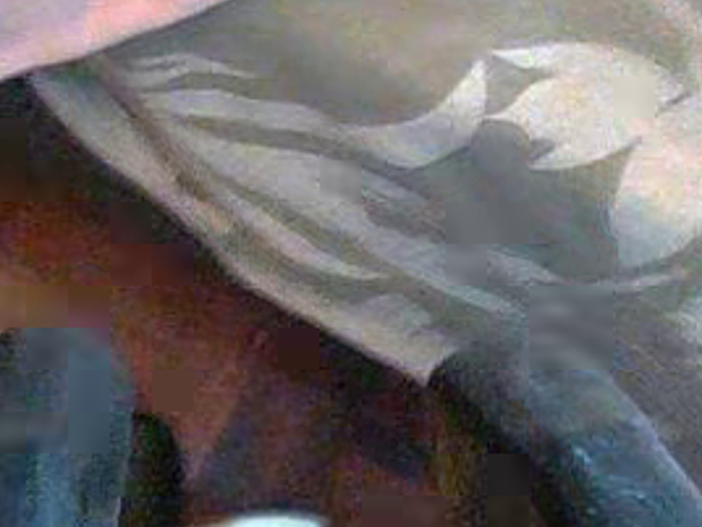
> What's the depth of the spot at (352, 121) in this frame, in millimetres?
285 millimetres.
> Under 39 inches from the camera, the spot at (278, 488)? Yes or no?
Yes.
